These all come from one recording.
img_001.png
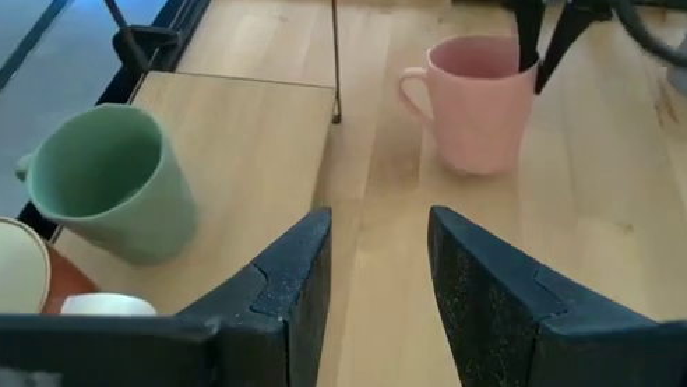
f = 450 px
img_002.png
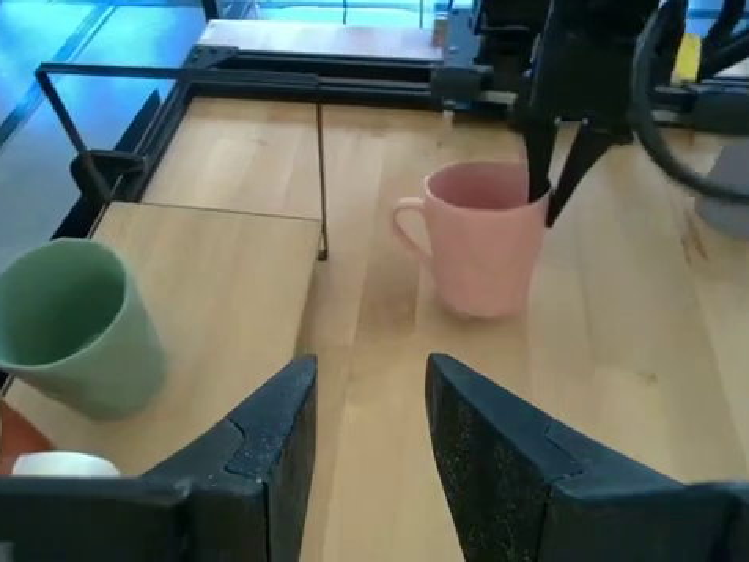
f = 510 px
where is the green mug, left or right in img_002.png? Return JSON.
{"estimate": "left"}
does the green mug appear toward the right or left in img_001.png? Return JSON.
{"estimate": "left"}
